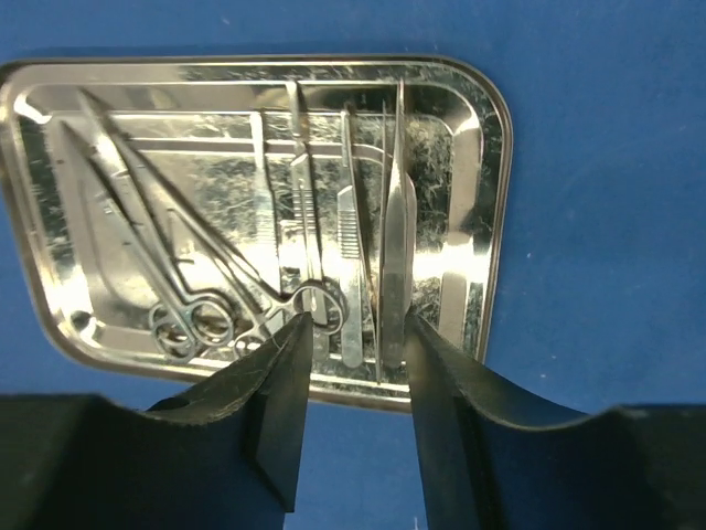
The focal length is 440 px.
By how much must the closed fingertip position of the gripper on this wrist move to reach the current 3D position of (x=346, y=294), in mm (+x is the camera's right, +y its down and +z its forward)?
(-6, -7, 61)

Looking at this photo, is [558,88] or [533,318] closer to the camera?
[558,88]

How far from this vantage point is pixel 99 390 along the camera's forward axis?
270mm

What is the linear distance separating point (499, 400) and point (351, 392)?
0.165m

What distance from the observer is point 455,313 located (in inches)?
8.06

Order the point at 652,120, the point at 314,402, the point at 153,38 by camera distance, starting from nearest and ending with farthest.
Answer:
the point at 652,120, the point at 153,38, the point at 314,402

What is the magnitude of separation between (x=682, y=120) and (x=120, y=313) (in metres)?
0.279

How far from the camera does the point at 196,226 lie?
0.211 m

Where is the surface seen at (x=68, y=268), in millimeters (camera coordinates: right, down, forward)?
(-162, -2, 237)

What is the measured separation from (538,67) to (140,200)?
187mm

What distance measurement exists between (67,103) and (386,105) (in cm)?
15.0

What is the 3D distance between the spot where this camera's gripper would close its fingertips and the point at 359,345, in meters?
0.073

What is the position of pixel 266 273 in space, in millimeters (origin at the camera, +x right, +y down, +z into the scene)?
(-47, 1, 215)

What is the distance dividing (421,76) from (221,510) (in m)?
0.159

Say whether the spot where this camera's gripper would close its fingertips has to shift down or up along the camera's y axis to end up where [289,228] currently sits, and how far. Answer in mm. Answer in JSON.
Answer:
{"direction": "up", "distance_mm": 39}

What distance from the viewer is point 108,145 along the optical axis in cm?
20.4

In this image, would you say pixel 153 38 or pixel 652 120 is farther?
pixel 153 38

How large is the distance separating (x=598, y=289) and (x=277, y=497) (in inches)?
6.34

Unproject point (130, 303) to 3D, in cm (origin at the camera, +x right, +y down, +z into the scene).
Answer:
(-12.8, 1.7, 23.9)

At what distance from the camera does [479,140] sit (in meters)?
0.173

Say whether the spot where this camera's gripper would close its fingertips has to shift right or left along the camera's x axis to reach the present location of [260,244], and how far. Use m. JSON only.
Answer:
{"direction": "left", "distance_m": 0.048}

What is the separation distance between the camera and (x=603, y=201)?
0.174 metres

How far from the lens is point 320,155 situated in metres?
0.189

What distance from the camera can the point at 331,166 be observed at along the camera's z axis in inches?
7.49

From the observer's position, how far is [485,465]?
5.6 centimetres

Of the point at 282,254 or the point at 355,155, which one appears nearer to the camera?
the point at 355,155

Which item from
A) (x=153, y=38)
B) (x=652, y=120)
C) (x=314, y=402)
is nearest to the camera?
(x=652, y=120)
